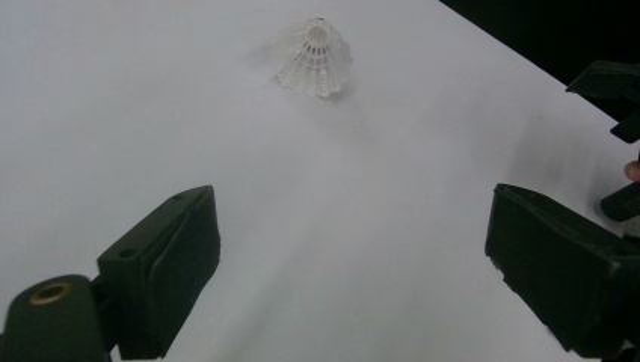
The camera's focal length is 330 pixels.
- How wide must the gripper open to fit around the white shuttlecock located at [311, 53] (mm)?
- 62 millimetres
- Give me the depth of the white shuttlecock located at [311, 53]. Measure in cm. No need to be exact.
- 30 centimetres
